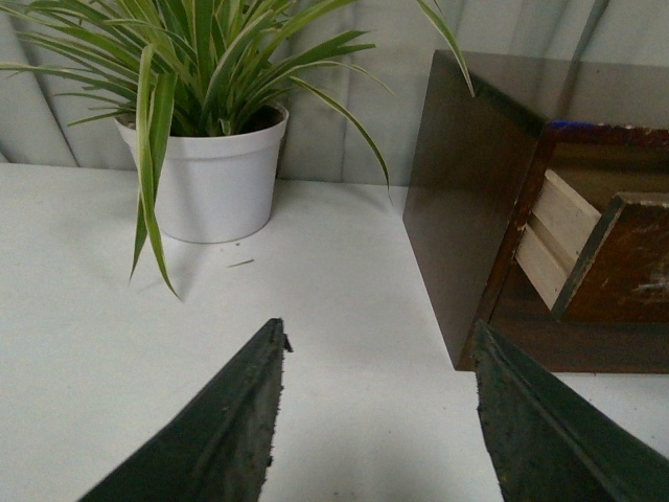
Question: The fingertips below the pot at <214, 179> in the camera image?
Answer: Yes.

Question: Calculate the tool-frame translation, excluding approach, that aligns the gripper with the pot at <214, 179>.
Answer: Aligning the claw with the pot at <214, 179> in the tool frame takes 13.2 centimeters left and 7.7 centimeters down.

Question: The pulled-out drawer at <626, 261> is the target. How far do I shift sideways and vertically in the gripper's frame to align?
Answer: The sideways and vertical offset from the gripper's axis to the pulled-out drawer at <626, 261> is 13.6 centimeters right and 3.9 centimeters down.

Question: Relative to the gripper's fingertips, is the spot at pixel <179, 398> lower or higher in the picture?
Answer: In the picture, the spot at pixel <179, 398> appears lower than the gripper's fingertips.

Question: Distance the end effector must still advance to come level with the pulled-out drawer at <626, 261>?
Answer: Projected onto the approach axis, the distance from the fingertips to the pulled-out drawer at <626, 261> comes to 9.9 centimeters.

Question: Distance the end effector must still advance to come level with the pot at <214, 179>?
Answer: Projected onto the approach axis, the distance from the fingertips to the pot at <214, 179> comes to 32.7 centimeters.

